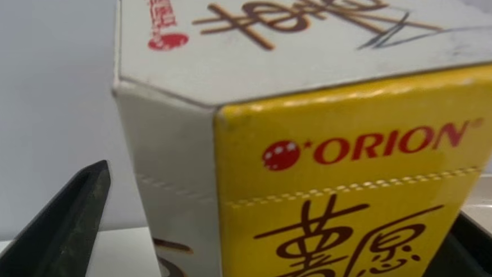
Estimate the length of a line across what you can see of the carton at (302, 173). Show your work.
Actual size ≈ 5.1 cm
Edge pixels: (136, 173), (480, 173)
Apparent size = 480 − 136 = 344 px
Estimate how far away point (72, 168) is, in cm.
26.7
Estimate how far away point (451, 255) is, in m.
0.082
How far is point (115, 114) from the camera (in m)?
0.237
